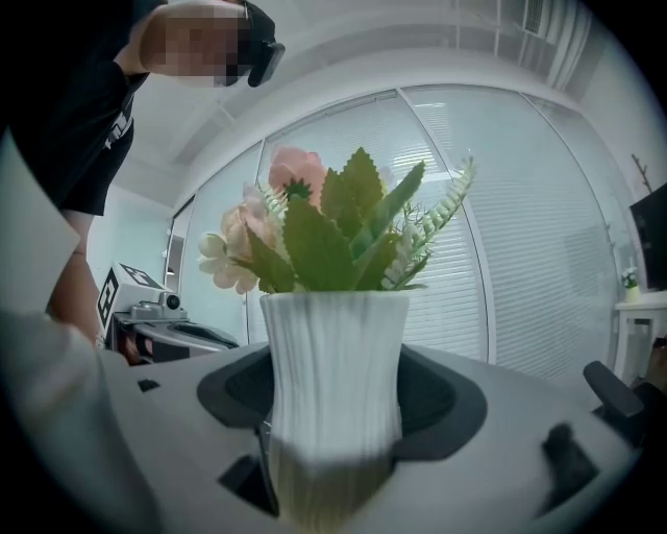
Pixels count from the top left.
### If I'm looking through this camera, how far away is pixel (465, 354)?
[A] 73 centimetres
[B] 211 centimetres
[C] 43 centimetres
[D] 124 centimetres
C

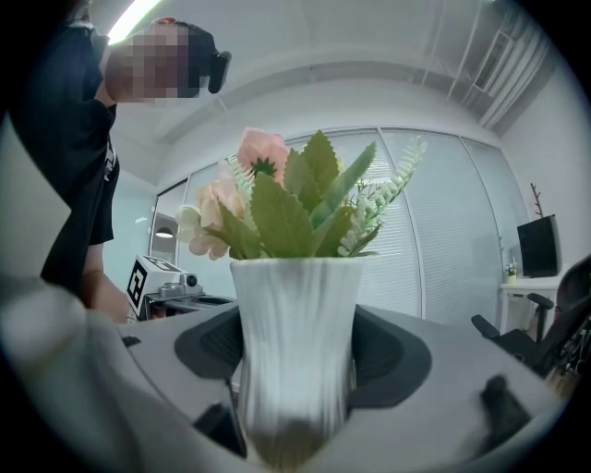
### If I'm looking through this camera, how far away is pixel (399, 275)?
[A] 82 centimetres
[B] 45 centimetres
A

